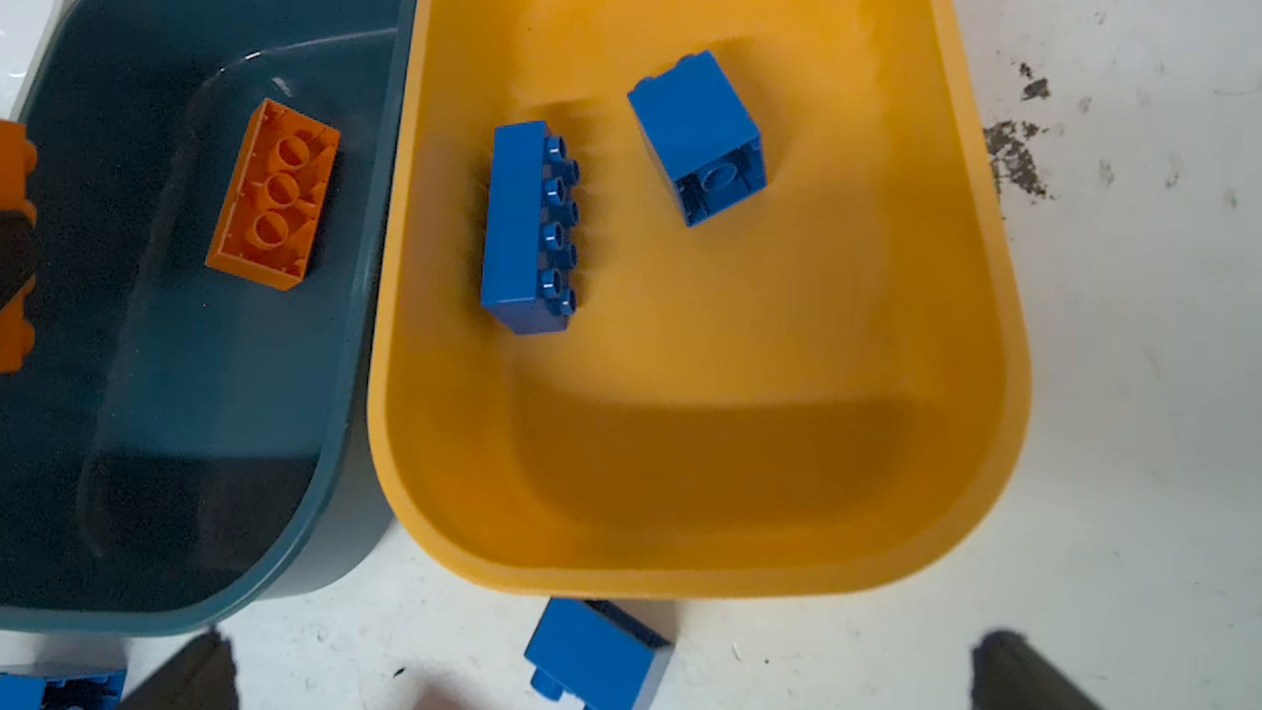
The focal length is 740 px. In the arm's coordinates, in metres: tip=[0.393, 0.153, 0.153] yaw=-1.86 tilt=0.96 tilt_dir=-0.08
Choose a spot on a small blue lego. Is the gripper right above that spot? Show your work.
Small blue lego: pixel (600, 666)
Spot straight below the gripper: (734, 651)
Offset right in the image ≈ -0.031 m
Offset up in the image ≈ -0.003 m
Image right, in the arm's axes = (cos(yaw), sin(yaw)) = (cos(-1.86), sin(-1.86)) = (-0.285, -0.958)
Image up, in the arm's axes = (-sin(yaw), cos(yaw)) = (0.958, -0.285)
Move = offset right · image right + offset up · image up = -0.031 · (-0.285, -0.958) + (-0.003) · (0.958, -0.285) = (0.006, 0.031) m
New position = tip + move = (0.393, 0.153) + (0.006, 0.031) = (0.399, 0.184) m
Distance to move = √(0.006² + 0.031²) = 0.032 m
Lined up (within 0.02 m)? 0.032 ≥ 0.02, so no
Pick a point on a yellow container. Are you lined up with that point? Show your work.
Yellow container: pixel (705, 490)
Spot straight below the gripper: (734, 651)
Offset right in the image ≈ -0.005 m
Offset up in the image ≈ 0.041 m
Image right, in the arm's axes = (cos(yaw), sin(yaw)) = (cos(-1.86), sin(-1.86)) = (-0.285, -0.958)
Image up, in the arm's axes = (-sin(yaw), cos(yaw)) = (0.958, -0.285)
Move = offset right · image right + offset up · image up = -0.005 · (-0.285, -0.958) + 0.041 · (0.958, -0.285) = (0.041, -0.007) m
New position = tip + move = (0.393, 0.153) + (0.041, -0.007) = (0.434, 0.146) m
Distance to move = √(0.041² + (-0.007)²) = 0.042 m
Lined up (within 0.02 m)? 0.042 ≥ 0.02, so no
